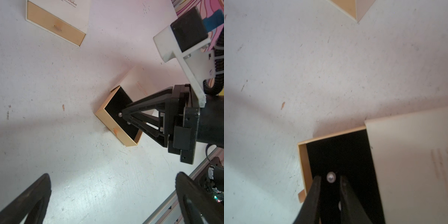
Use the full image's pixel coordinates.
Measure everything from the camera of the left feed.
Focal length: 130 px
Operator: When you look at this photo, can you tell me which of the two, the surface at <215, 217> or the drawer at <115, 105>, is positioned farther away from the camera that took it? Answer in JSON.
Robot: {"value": "drawer at <115, 105>"}
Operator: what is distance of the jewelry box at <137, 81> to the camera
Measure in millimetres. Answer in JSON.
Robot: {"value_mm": 269}
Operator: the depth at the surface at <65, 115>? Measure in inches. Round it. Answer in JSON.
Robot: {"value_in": 8}
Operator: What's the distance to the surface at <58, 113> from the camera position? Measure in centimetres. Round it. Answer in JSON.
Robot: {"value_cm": 19}
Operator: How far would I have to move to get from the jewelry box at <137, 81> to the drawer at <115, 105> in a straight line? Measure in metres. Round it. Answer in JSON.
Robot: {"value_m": 0.08}
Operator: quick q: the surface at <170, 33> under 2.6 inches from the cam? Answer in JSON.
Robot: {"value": false}
